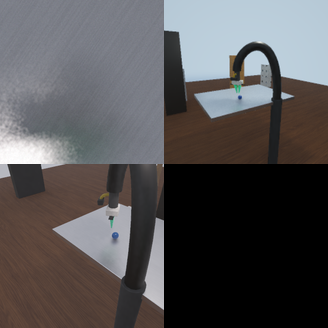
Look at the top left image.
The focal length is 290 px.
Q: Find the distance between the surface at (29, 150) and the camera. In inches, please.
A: 6.9 in
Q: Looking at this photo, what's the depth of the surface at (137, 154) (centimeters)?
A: 17.7 cm
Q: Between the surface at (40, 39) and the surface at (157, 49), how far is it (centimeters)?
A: 7.0 cm
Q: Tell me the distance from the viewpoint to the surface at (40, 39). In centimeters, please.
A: 17.8 cm
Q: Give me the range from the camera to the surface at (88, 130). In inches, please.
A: 6.9 in
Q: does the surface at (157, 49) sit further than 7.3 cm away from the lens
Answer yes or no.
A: yes
